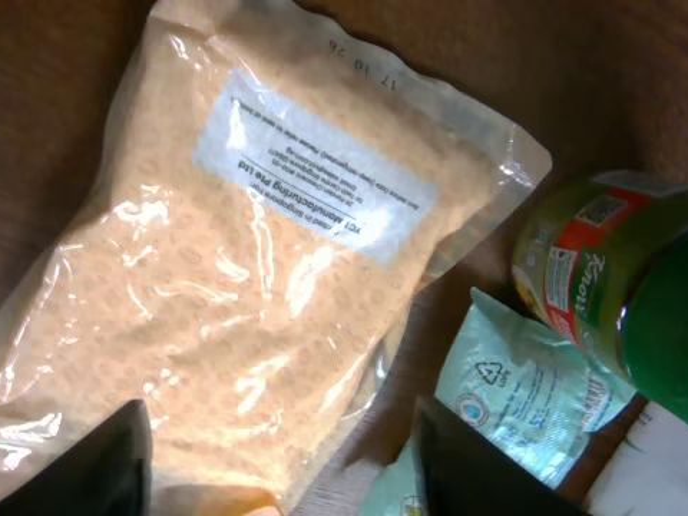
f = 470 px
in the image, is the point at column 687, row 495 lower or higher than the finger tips The point at column 687, row 495 is lower in the image.
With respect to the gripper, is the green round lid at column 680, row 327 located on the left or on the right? The answer is right.
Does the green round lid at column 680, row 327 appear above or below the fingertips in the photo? In the photo, the green round lid at column 680, row 327 is above the fingertips.
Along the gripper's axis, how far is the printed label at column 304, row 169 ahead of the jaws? Around 7.5 centimeters to go.
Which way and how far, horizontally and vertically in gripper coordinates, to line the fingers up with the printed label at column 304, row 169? It's 0.7 centimeters right and 3.2 centimeters up.
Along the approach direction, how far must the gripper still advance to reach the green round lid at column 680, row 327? 2.7 centimeters forward.
